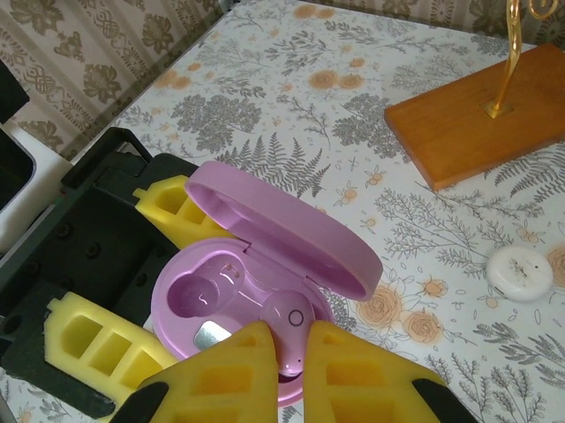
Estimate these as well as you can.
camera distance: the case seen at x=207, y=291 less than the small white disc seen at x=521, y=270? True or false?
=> true
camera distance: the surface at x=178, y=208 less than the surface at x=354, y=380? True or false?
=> false
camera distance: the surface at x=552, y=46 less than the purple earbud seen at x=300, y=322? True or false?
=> false
